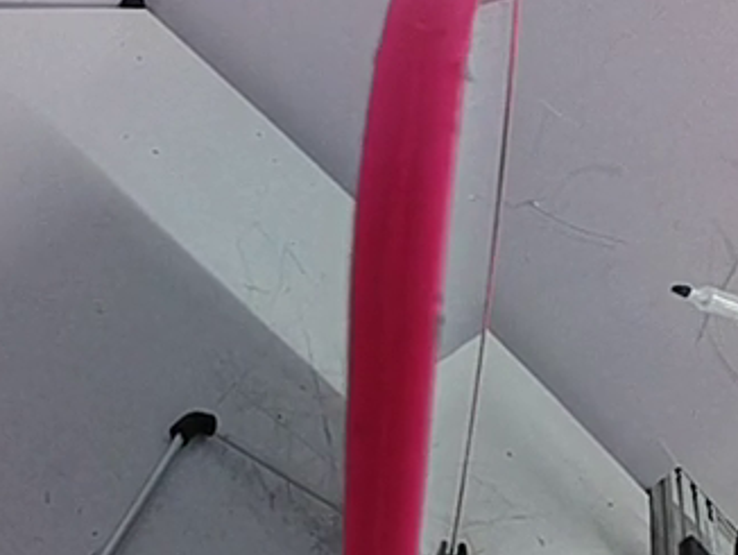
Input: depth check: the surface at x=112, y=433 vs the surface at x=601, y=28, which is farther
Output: The surface at x=601, y=28.
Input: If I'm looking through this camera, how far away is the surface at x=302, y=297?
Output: About 52.7 cm.
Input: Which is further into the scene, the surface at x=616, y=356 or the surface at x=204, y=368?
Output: The surface at x=616, y=356.
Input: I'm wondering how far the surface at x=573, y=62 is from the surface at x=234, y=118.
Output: About 30.8 cm.
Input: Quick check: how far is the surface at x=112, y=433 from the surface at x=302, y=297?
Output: About 21.9 cm.
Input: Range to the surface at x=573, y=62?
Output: About 66.2 cm.
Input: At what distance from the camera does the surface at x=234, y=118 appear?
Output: About 67.8 cm.
